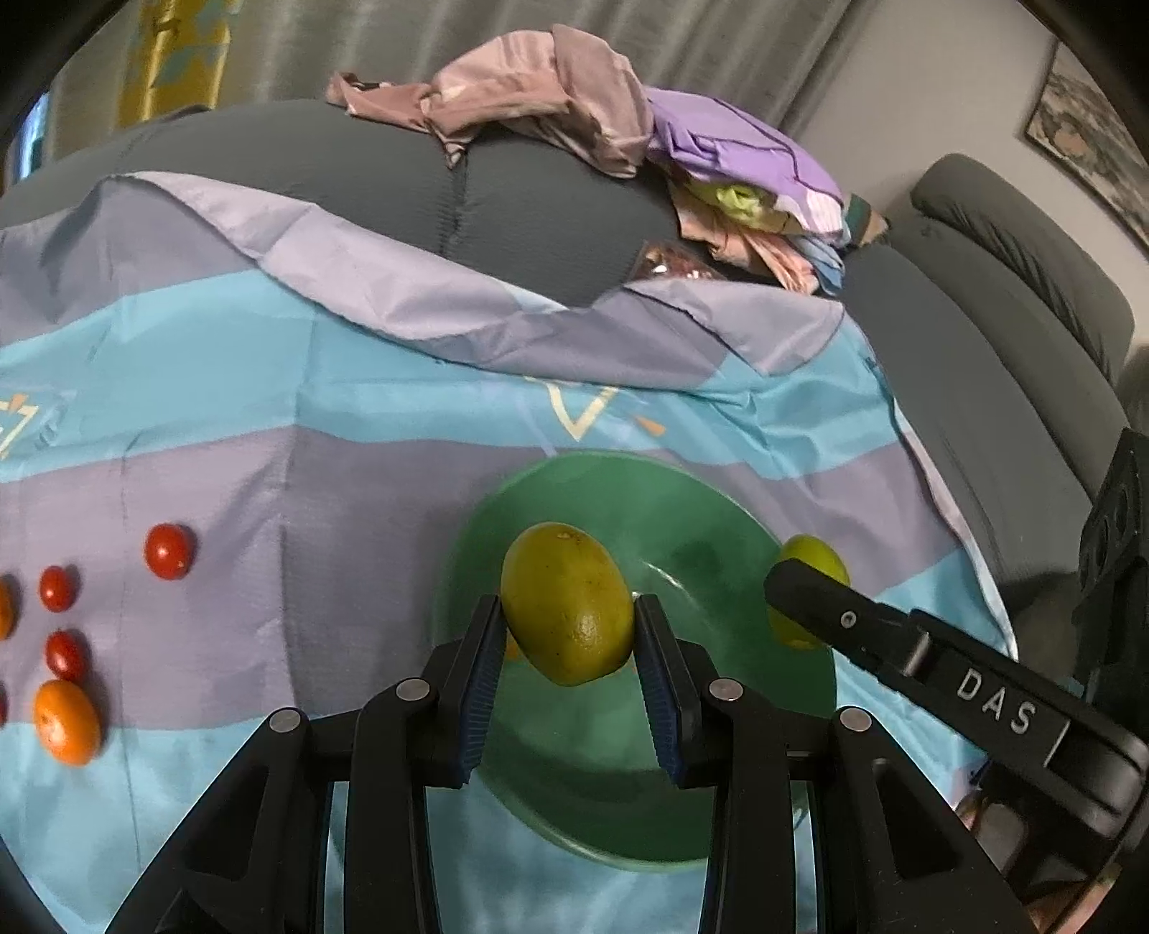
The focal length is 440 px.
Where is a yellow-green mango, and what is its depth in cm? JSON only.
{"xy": [567, 601], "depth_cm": 10.4}
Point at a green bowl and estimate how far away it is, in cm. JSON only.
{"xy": [717, 524], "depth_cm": 26.0}
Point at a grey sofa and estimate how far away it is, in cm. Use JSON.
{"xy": [503, 201], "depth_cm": 40.0}
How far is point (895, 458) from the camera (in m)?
0.455
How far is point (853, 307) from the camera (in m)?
0.516
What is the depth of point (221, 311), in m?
0.293
